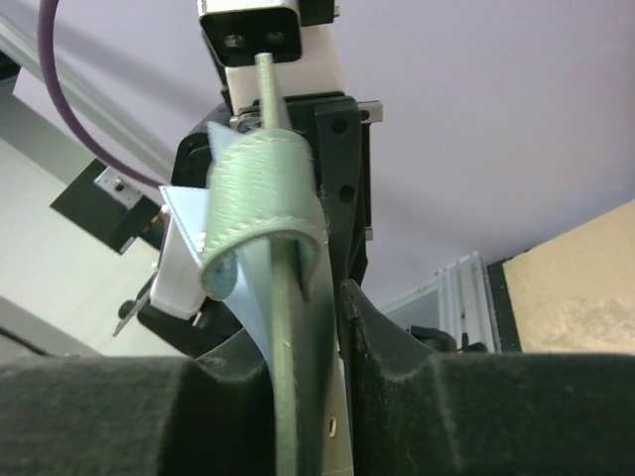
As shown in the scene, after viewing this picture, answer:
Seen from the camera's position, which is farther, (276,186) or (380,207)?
(380,207)

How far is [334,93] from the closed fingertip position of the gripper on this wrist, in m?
0.109

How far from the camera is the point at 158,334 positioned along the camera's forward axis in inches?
17.65

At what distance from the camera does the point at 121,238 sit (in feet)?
3.657

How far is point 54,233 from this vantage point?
2517 mm

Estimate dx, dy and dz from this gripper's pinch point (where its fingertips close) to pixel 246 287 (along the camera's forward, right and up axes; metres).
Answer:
(-0.063, -0.016, 0.006)

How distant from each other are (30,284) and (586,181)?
2.790m

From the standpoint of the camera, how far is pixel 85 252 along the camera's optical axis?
8.491 feet

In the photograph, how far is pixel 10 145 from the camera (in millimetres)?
2599

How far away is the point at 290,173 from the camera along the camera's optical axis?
0.084 meters

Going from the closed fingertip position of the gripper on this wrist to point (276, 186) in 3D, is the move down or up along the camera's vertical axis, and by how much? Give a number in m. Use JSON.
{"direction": "up", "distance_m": 0.028}

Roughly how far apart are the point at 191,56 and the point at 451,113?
15.45 inches

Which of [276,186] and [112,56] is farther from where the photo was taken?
[112,56]

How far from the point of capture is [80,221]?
107.0cm

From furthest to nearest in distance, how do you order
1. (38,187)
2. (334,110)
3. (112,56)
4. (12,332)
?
(38,187), (12,332), (112,56), (334,110)

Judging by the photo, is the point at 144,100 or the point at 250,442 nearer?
the point at 250,442

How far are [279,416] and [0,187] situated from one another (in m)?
3.155

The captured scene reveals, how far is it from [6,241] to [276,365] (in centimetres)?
296.5

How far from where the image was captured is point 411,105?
0.566 metres

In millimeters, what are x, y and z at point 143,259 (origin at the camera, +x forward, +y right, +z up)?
(2802, -1306, -117)

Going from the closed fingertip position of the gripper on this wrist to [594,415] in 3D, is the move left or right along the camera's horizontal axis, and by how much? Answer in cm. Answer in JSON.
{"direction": "right", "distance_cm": 2.3}

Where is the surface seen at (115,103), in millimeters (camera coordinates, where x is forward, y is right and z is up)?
(649, -351, 235)

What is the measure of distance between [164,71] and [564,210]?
669 mm

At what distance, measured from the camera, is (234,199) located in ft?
0.267

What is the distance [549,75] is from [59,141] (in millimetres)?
3238

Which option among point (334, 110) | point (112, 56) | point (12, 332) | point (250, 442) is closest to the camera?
point (250, 442)

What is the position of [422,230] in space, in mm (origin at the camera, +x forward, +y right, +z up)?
(705, 177, 23)
